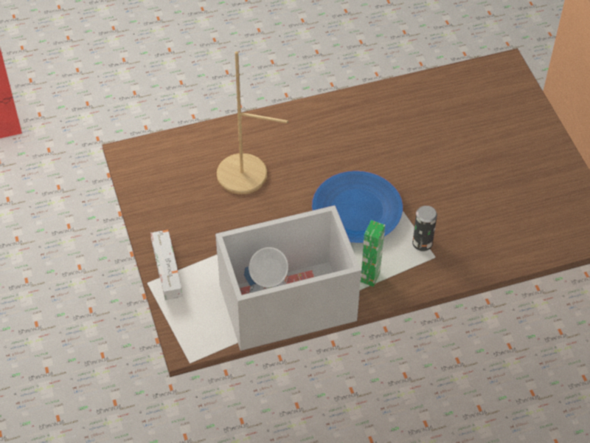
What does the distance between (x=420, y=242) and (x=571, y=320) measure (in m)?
1.061

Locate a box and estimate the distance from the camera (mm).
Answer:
[372, 252], 3073 mm

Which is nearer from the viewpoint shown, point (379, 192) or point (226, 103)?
point (379, 192)

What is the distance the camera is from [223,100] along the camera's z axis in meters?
4.638

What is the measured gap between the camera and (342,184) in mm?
3371

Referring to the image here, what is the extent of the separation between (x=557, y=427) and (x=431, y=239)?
3.158ft

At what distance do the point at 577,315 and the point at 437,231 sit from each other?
1000 mm

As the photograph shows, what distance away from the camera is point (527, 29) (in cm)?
486.9

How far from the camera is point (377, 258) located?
309.2 cm

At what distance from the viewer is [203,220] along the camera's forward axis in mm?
3310

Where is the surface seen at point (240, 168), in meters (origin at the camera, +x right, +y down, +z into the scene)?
(-0.148, -0.142, 3.378)

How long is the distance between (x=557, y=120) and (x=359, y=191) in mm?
622

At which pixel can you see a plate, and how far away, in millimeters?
[360, 201], 3344 millimeters

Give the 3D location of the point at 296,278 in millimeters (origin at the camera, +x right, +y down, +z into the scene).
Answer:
(3, 144, 3173)

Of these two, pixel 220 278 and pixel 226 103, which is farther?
pixel 226 103

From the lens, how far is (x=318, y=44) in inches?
189.57

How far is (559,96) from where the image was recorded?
4.127m

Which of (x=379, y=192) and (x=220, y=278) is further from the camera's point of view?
(x=379, y=192)

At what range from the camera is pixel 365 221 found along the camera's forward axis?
10.846 ft
